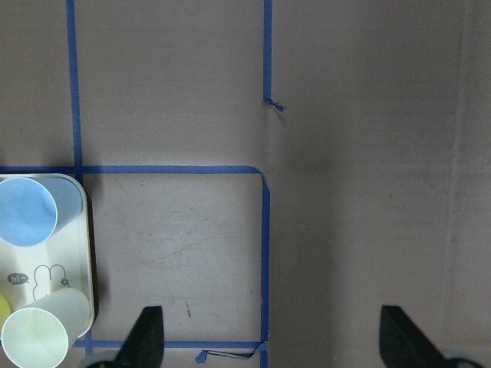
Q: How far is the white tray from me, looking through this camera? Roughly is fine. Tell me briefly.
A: 48 centimeters or so.
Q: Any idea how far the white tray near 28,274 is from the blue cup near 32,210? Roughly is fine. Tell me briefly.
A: Looks like 10 centimeters.
